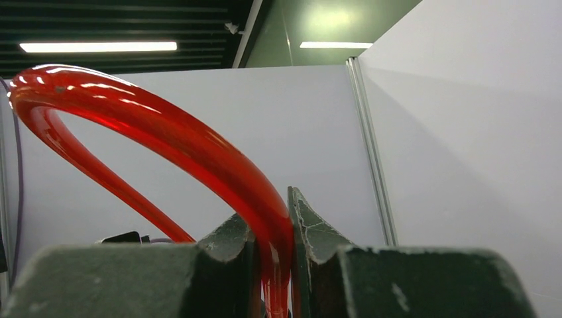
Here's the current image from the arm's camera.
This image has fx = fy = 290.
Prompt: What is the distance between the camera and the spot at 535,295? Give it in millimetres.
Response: 566

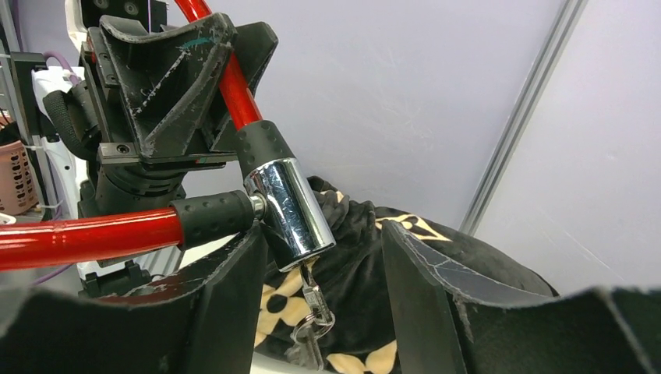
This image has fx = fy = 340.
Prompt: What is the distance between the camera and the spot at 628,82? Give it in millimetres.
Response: 557

